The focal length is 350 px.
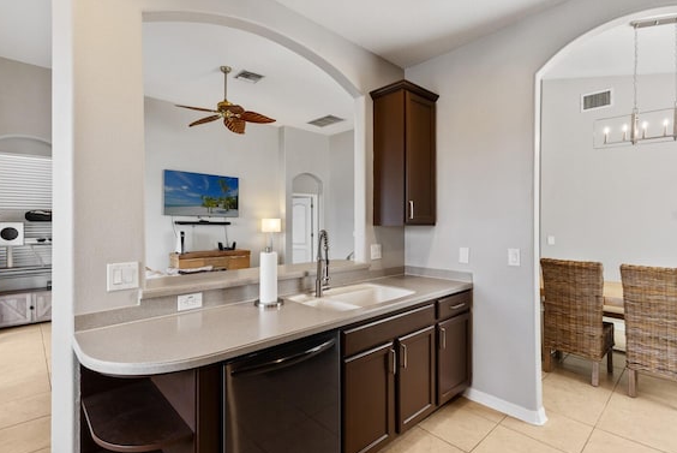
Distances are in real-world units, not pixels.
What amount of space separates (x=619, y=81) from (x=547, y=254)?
8.07ft

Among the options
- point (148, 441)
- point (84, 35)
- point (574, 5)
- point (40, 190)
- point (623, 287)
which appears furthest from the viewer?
point (40, 190)

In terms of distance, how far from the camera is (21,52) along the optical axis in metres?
4.01

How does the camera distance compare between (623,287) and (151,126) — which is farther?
(151,126)

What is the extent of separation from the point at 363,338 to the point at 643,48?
14.1ft

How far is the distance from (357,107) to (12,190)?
4.72 metres

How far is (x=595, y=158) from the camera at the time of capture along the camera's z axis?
4.70 meters

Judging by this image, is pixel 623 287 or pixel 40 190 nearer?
pixel 623 287

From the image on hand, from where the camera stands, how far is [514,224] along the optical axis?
8.33 feet

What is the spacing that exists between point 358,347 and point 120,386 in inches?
46.2

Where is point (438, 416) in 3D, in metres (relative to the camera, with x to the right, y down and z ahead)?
(0.72, 1.37, 2.55)

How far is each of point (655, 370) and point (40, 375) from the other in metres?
5.09

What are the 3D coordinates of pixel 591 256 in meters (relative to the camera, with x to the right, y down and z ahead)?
(3.47, 0.41, 4.81)

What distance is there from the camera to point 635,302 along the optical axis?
9.21 feet

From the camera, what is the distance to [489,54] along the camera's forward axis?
2.66m

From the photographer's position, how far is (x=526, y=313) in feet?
8.21

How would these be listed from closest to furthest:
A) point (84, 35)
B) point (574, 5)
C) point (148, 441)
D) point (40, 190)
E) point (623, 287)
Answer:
point (148, 441), point (84, 35), point (574, 5), point (623, 287), point (40, 190)

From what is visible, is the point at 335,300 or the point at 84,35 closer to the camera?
the point at 84,35

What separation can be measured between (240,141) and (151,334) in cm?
545

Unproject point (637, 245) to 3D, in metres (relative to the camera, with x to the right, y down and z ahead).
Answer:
(3.81, 0.24, 4.46)

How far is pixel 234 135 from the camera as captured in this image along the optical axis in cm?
634

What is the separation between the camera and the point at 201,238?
599cm

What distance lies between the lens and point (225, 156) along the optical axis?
20.5 feet
